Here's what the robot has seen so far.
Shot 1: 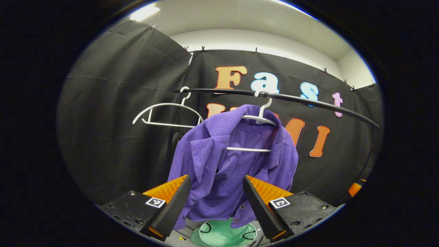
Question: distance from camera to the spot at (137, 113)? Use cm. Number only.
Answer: 55.7

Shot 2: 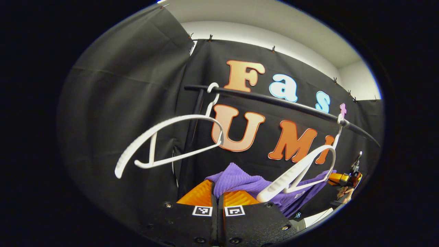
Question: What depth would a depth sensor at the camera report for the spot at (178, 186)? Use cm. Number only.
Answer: 26.1

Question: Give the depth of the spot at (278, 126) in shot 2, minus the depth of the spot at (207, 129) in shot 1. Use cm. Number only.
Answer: 37.9

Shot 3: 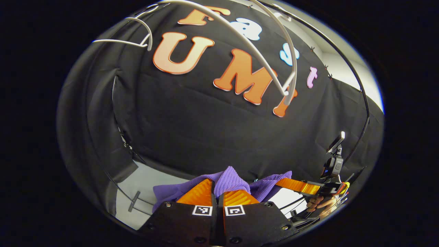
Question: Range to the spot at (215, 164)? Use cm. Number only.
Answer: 88.3

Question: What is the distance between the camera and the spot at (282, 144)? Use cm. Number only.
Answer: 71.1

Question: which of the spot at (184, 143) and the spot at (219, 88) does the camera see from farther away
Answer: spot at (184, 143)

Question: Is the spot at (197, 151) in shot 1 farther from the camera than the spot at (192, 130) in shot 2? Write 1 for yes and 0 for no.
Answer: 0

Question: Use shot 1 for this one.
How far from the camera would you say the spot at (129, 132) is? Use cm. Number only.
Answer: 51.6

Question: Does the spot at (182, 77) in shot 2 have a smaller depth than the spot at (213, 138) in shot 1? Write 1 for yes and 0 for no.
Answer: 0

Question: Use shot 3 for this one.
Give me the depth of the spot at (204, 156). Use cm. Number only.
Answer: 82.5

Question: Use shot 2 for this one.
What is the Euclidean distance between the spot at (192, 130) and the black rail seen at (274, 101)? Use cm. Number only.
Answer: 19.4

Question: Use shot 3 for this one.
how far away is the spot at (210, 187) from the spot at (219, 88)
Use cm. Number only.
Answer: 55.4

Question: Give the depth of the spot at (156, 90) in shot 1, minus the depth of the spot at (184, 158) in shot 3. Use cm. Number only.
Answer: -15.5

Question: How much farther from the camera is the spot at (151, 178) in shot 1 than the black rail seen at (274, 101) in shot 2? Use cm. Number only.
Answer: 49.5

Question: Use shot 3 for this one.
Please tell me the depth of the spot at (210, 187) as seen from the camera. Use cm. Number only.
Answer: 10.4

